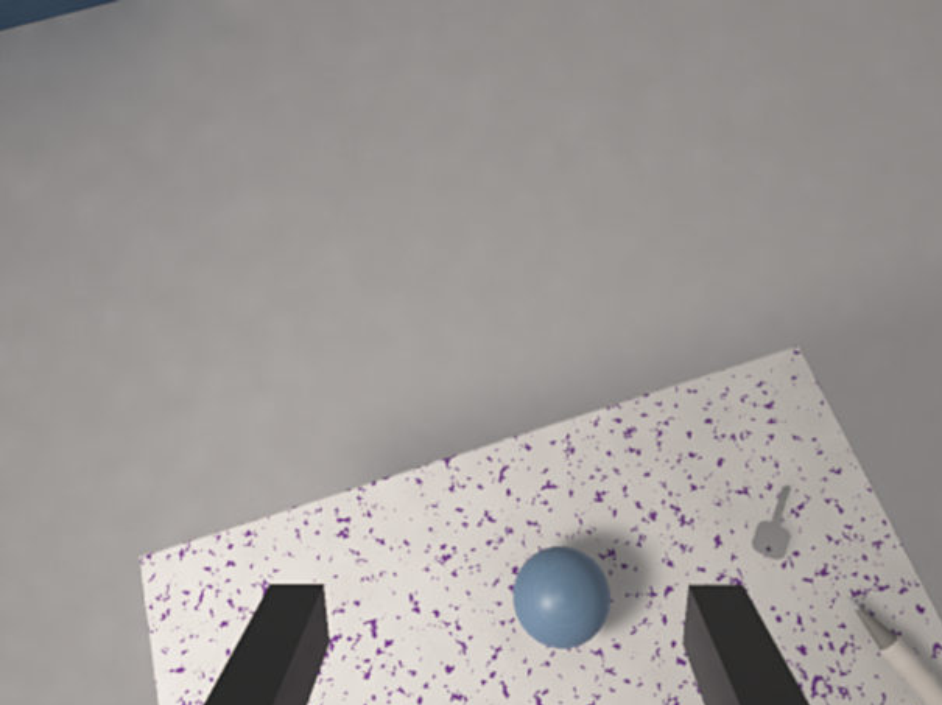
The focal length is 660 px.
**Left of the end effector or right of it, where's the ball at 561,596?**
right

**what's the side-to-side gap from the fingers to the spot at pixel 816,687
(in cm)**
21.7 centimetres right

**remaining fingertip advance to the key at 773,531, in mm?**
304 millimetres

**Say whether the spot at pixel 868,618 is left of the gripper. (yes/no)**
no

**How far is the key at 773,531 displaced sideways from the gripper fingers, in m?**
0.200 metres right

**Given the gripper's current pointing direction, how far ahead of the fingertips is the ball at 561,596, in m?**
0.228 metres

